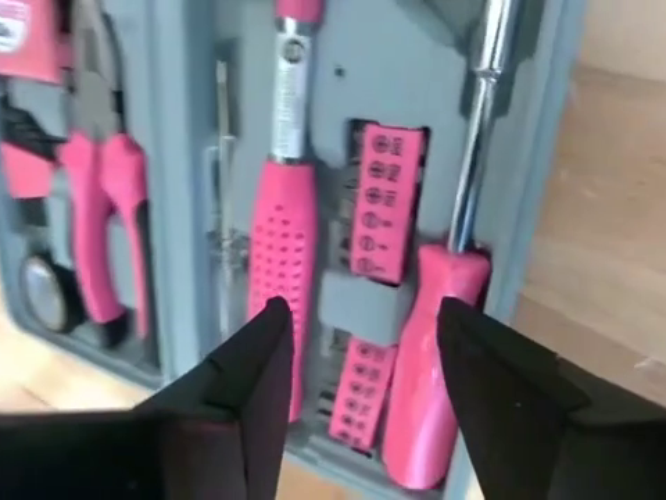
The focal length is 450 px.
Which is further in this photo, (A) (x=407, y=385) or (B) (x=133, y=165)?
(B) (x=133, y=165)

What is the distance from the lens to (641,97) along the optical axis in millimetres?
116

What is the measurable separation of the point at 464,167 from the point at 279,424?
0.08m

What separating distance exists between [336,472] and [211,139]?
0.429 feet

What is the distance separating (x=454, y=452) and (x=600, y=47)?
126mm

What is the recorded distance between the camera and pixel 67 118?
0.620 feet

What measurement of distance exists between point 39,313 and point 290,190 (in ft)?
0.60

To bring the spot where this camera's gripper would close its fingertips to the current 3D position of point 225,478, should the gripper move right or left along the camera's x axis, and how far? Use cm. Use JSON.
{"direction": "left", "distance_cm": 2.3}

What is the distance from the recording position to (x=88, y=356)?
0.762 feet

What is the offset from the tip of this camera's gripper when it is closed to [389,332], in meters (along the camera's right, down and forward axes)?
(0.008, 0.008, 0.037)

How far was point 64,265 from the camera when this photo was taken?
0.733 ft

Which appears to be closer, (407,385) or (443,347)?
(443,347)

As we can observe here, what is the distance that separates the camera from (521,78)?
111 millimetres

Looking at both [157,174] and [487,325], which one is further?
[157,174]

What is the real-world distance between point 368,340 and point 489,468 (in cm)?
7.2

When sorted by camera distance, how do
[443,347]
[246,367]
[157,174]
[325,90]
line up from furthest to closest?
[157,174] > [325,90] > [443,347] > [246,367]

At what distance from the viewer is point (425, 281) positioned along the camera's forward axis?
0.443 feet

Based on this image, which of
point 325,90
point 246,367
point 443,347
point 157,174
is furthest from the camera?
point 157,174

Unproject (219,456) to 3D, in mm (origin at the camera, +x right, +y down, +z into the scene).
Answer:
(-13, 23, 51)

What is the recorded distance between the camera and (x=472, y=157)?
0.391ft

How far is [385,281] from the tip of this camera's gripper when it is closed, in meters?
0.04

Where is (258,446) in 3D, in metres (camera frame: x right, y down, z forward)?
(-0.011, 0.030, 0.067)

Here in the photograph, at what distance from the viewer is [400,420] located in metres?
0.15

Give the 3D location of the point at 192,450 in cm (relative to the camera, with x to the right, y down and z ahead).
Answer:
(-1.3, 1.9, 4.2)

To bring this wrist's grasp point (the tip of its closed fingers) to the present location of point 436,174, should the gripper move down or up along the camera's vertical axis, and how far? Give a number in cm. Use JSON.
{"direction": "up", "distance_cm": 4.0}

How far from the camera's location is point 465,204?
0.12 m
